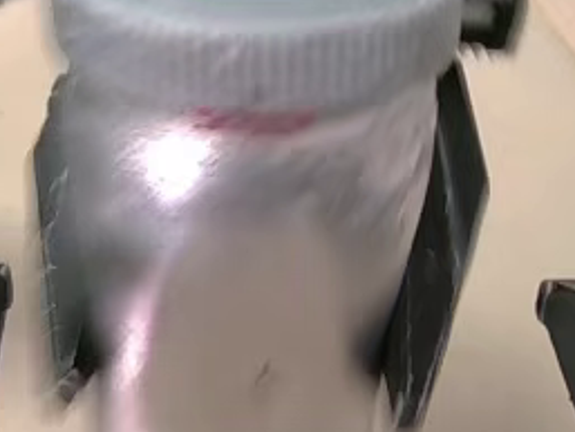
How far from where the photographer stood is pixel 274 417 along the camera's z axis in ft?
0.358

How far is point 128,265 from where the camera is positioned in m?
0.097

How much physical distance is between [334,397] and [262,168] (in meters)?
0.038

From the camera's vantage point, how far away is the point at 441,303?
0.120 meters

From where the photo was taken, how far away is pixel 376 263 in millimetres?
103

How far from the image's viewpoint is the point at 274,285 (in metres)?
0.098

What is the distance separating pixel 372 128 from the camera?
3.48 inches

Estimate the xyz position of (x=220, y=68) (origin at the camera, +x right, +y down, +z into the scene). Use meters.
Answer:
(-0.006, -0.013, 0.079)

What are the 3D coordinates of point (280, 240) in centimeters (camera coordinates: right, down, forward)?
(-0.1, 0.3, 9.4)

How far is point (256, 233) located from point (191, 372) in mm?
22

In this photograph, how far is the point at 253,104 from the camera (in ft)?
0.264

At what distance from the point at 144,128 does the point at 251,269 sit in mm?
20

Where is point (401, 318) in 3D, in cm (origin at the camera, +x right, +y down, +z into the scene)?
(1.5, 1.3, 11.8)

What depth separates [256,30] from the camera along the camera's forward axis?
0.257 feet

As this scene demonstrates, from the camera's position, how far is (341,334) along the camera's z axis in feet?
0.351

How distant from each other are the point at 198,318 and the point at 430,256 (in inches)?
1.50
